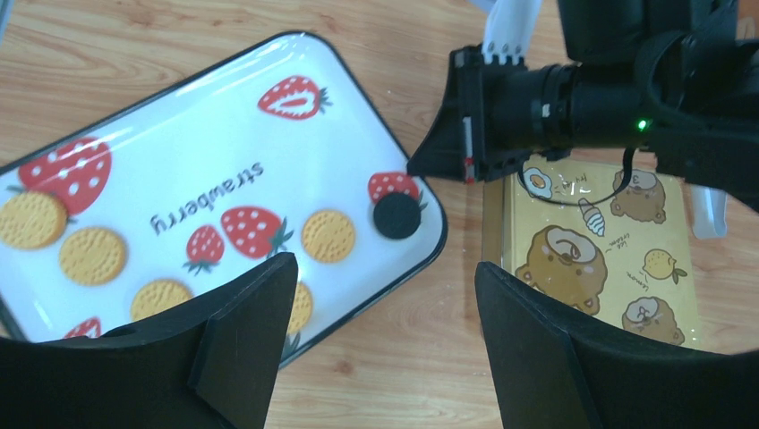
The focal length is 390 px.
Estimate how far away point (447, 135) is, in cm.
32.7
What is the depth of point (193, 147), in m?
0.36
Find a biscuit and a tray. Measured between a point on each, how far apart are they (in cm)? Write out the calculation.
Biscuit: pixel (32, 214), depth ~ 32.5 cm
Tray: pixel (233, 173), depth ~ 36.4 cm
Difference in the image plane ~ 16.1 cm
Depth difference = 36.4 - 32.5 = 3.9 cm
Straight-line distance = sqrt(difference in the image plane**2 + depth difference**2) = sqrt(16.1**2 + 3.9**2) = 16.6 cm
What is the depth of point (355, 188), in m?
0.38
